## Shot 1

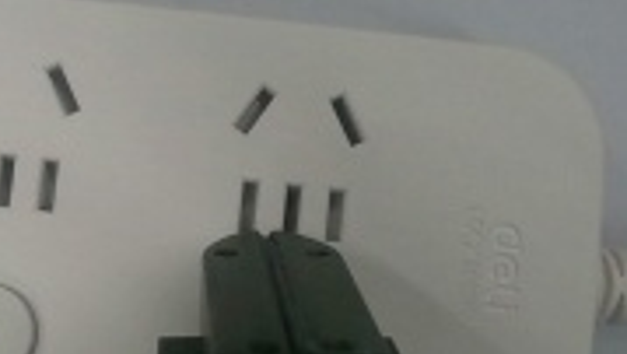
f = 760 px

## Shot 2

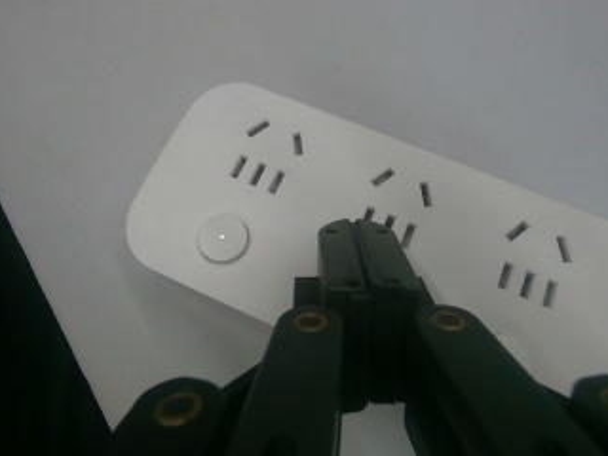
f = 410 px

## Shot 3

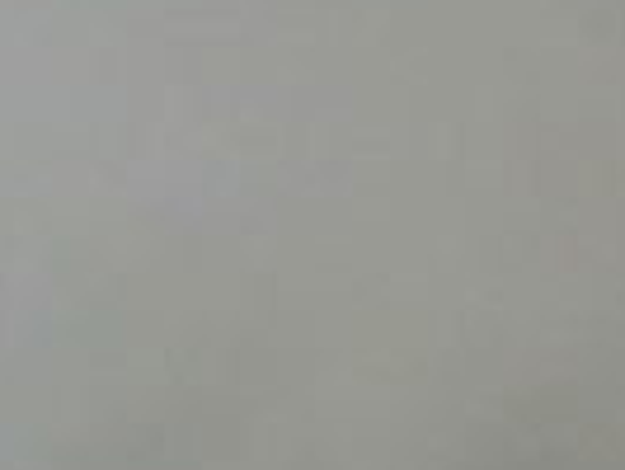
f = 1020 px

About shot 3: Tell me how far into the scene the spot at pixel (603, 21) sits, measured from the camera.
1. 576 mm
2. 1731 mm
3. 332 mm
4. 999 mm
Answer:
3.
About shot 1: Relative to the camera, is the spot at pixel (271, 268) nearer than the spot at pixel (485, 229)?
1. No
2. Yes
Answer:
2.
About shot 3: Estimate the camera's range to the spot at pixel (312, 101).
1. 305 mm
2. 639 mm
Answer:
1.
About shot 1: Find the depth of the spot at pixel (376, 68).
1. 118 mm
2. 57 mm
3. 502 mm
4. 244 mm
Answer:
1.
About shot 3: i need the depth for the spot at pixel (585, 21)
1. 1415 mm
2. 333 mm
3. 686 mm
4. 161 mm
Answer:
2.
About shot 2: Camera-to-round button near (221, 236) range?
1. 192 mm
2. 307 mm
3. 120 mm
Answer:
3.
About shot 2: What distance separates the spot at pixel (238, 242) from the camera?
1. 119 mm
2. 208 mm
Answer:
1.
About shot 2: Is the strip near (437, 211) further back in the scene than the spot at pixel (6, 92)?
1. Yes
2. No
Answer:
2.
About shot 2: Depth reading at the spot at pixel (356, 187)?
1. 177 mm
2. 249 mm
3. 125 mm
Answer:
3.
